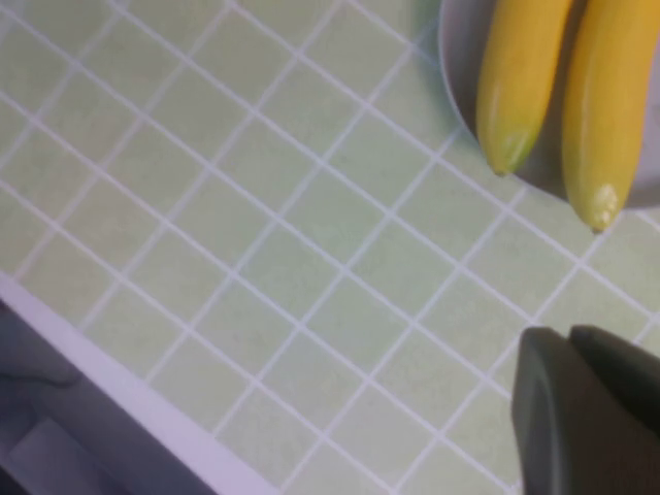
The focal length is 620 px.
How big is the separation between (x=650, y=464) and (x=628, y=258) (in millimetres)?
306

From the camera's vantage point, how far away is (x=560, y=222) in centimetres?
35.2

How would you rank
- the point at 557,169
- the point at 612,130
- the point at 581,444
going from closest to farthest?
the point at 581,444 → the point at 612,130 → the point at 557,169

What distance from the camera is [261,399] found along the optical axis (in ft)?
1.159

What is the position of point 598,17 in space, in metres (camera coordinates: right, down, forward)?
(0.136, -0.116, 0.306)

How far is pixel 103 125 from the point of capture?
1.154ft

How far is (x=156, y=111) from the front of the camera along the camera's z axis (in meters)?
0.351

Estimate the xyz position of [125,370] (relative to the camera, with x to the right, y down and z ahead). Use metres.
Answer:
(-0.111, 0.066, 0.355)

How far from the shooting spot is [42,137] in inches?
13.89

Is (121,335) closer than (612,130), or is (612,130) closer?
(612,130)

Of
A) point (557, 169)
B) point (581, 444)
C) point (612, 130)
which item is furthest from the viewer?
point (557, 169)

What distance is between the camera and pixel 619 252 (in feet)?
1.155

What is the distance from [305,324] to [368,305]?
3.7 centimetres

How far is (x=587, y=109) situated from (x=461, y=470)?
0.204 meters

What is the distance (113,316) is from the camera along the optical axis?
1.162ft

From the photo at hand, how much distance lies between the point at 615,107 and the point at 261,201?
0.185 meters

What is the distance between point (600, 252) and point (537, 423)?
296 millimetres

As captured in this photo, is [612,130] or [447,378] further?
[447,378]

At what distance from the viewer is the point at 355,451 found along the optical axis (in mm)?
352

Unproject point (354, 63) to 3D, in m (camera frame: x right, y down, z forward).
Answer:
(0.018, -0.106, 0.346)

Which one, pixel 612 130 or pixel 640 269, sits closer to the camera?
pixel 612 130

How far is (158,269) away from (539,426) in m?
0.295

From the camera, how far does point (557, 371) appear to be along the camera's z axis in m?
0.097
